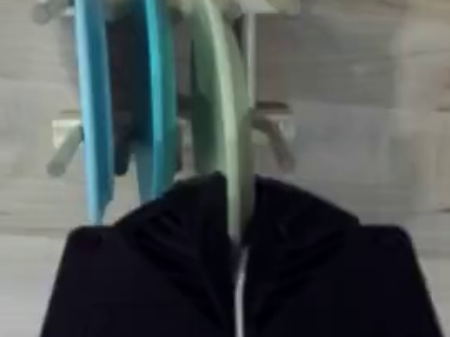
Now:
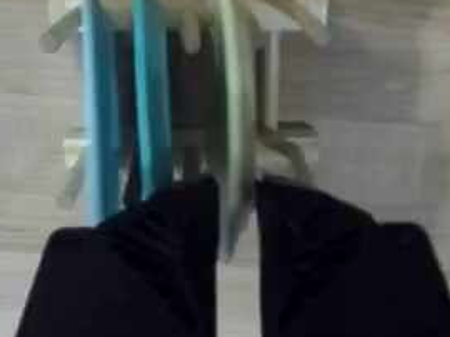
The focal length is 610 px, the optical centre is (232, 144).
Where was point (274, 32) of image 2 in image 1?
[250, 15]
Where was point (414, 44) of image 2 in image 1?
[378, 28]
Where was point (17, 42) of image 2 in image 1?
[6, 28]
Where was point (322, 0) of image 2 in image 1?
out of view
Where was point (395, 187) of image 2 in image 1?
[365, 166]
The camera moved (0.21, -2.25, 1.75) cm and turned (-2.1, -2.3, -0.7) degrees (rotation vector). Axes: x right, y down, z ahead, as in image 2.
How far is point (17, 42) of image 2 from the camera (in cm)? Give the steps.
In image 1: (6, 28)
Lens distortion: small
Corrected for the turn = (6, 28) rotated by (2.1, 2.3, 0.7) degrees = (33, 4)
Parallax in y = 4 - 42 = -38 px
Pixels from centre = 4 - 144 = -140 px
Depth = (focal length * move down - pixels from centre * move ahead) / parallax = (610 * (-2.25) - (-140) * 1.75) / (-38) = (-1372.5 - (-245)) / (-38) = -1127.5 / (-38) = 29.7 cm
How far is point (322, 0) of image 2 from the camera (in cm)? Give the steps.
In image 1: out of view, so can't triangulate
Depth ~ 28.1 cm
